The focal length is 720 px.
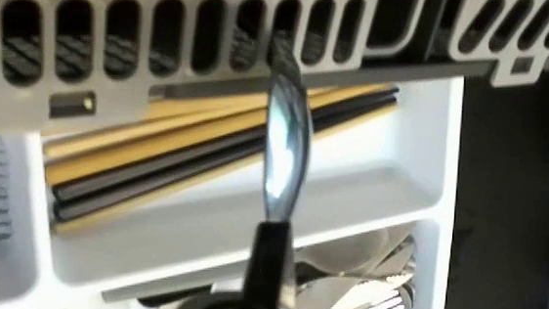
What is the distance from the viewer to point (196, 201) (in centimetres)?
37.6

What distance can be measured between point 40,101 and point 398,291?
0.281 meters

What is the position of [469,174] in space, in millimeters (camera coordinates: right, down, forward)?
(133, 14, 478)

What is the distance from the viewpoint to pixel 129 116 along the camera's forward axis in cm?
21.2

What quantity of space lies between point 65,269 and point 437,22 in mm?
187

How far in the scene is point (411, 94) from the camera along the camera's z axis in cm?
40.8

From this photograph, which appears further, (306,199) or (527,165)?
(527,165)

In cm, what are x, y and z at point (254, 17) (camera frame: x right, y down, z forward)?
(-0.5, -4.0, 21.5)

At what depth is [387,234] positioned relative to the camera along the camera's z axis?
40.2cm

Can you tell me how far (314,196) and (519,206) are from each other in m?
0.198

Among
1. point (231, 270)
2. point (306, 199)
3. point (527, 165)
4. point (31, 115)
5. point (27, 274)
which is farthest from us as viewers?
point (527, 165)

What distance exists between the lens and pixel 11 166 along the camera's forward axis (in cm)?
30.6

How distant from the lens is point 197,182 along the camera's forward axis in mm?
371

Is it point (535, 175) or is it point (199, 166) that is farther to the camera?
point (535, 175)

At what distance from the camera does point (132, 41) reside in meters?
0.204

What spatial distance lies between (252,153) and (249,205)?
1.10 inches

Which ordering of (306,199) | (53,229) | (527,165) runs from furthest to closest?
(527,165) > (306,199) > (53,229)

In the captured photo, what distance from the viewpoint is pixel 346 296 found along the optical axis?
40.4cm

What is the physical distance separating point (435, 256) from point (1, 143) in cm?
24.0

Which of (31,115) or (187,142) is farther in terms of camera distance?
(187,142)

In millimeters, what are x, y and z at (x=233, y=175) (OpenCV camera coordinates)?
(-21, 11, 384)

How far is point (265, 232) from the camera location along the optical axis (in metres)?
0.151

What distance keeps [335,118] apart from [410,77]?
0.463 feet
